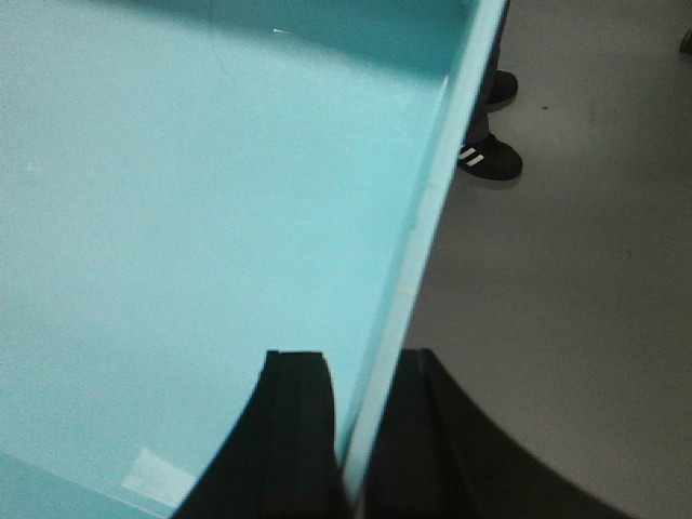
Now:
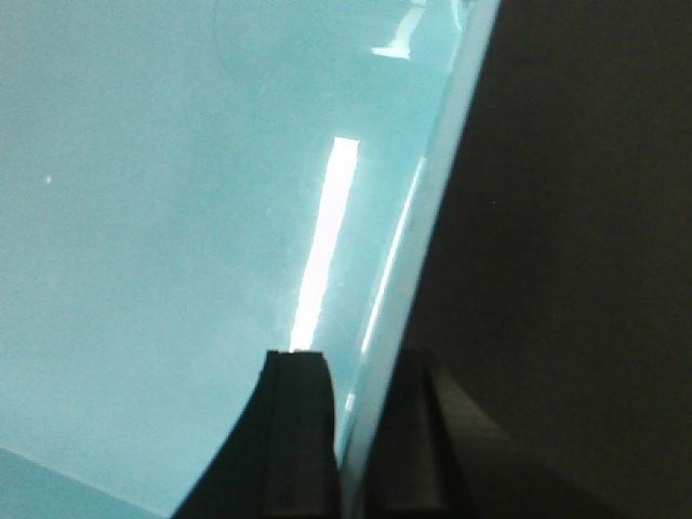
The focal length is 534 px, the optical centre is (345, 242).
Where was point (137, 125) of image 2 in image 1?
[128, 112]
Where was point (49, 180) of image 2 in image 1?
[38, 166]
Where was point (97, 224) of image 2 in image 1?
[88, 212]
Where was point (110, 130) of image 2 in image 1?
[101, 116]
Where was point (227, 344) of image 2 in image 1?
[220, 333]
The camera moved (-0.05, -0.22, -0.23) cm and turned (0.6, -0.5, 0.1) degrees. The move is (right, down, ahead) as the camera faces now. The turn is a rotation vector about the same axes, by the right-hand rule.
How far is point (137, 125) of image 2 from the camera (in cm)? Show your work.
Match in image 1: (128, 112)
Lens distortion: small
Without the rotation = (128, 112) rotated by (-0.6, 0.5, -0.1) degrees = (134, 119)
Disparity in y = 119 − 125 = -6 px, too small to triangulate
Depth by eye ≈ 21.6 cm
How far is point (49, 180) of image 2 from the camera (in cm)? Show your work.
Match in image 1: (38, 166)
Lens distortion: small
Without the rotation = (38, 166) rotated by (-0.6, 0.5, -0.1) degrees = (44, 173)
Disparity in y = 173 − 180 = -7 px, too small to triangulate
Depth by eye ≈ 21.9 cm
